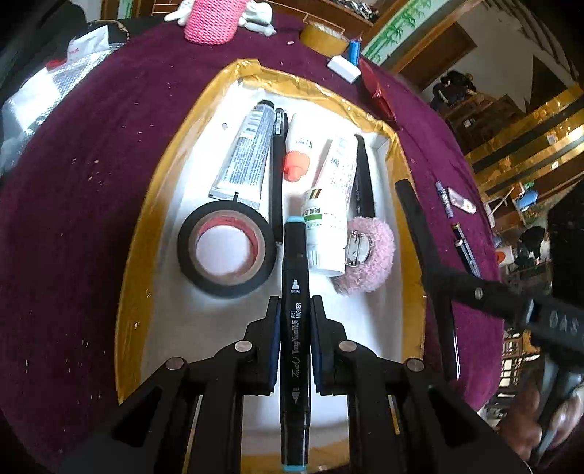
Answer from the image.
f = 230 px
[request] What's the camera-distance offset of the white eraser at (x=343, y=67) beyond the grey tube at (x=244, y=152)?
[reply] 138 mm
[request] the depth at the pink fluffy clip at (x=372, y=255)?
[reply] 139 mm
[request] Point (x=153, y=369) is how far from the camera?
[reply] 98 mm
[request] i need the depth for point (x=268, y=411)
[reply] 118 mm
[request] I want to know how far the pink fluffy clip at (x=372, y=255) is from the black tape roll at (x=226, y=251).
[reply] 94 mm
[request] Point (x=296, y=61) vs point (x=383, y=257): is the first one farther from the camera? (Y/N)
[reply] Y
[request] How much distance separates the camera from the black tape roll at (x=226, y=251)?
[reply] 140 mm
[request] Answer this for the image: point (x=196, y=162) closer to the camera than point (x=245, y=344)? (Y/N)
[reply] N
